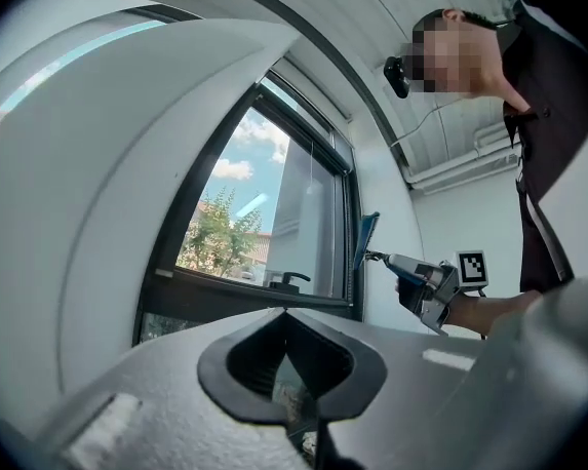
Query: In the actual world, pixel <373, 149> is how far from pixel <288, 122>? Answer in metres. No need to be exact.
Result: 0.61 m
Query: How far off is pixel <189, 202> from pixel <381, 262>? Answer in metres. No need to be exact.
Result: 0.75 m
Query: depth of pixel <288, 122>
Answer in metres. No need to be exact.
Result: 0.62 m
